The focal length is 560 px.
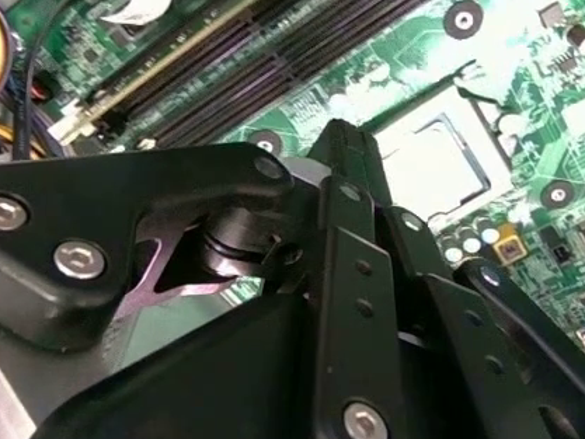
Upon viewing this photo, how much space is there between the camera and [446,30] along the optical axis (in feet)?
0.547

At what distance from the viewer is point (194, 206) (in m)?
0.098

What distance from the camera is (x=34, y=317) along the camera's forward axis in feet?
0.230

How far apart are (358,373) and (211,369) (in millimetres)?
19

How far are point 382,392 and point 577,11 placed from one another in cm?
14.6

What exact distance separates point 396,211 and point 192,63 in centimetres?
8.3

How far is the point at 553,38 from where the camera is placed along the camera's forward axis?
0.168m

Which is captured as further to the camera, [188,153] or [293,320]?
[188,153]

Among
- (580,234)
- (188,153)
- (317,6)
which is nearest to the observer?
(188,153)

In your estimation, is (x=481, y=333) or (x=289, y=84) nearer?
(x=481, y=333)

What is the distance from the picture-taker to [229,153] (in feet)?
0.367

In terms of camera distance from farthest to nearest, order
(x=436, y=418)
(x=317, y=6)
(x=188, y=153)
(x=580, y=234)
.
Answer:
(x=580, y=234)
(x=317, y=6)
(x=188, y=153)
(x=436, y=418)

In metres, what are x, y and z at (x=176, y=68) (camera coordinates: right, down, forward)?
(-0.036, -0.047, 0.169)

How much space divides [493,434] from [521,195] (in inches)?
5.69

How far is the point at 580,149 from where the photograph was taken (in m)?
0.188

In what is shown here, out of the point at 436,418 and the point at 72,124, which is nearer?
the point at 436,418

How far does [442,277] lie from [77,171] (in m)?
0.071

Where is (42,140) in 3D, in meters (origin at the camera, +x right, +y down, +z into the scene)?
(-0.081, -0.026, 0.180)

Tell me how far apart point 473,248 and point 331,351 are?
5.67 inches

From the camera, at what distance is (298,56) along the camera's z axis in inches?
6.63

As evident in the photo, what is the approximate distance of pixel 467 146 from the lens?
18.4cm

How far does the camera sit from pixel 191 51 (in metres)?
0.167

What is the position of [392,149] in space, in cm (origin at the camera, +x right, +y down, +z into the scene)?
(3.3, -2.4, 18.4)
